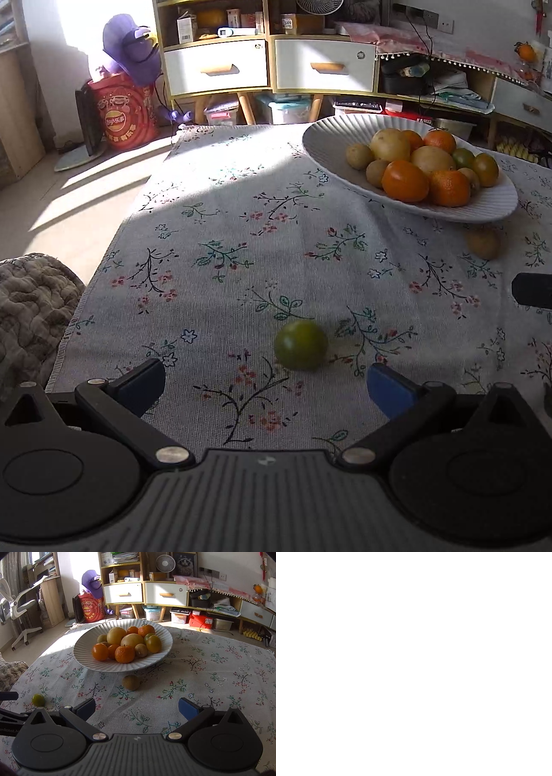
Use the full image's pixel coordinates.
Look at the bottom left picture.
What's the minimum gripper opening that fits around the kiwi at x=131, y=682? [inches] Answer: 1.1 inches
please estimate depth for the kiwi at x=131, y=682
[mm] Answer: 198 millimeters
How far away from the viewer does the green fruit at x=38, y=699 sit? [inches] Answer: 6.9 inches
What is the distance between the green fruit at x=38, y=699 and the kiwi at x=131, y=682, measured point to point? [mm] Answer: 171 millimeters
